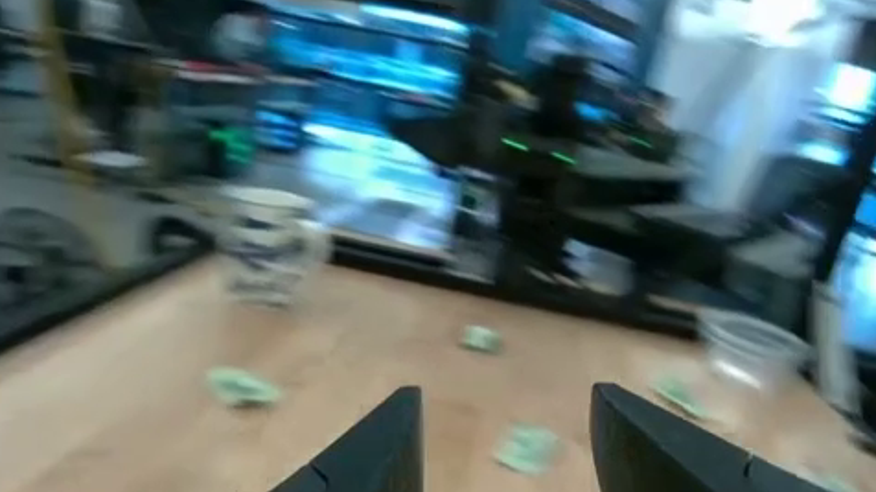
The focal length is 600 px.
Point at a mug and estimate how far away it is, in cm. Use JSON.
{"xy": [273, 240], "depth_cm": 57.4}
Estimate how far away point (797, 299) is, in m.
0.725
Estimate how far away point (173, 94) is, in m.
3.957
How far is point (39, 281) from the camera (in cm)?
161.7
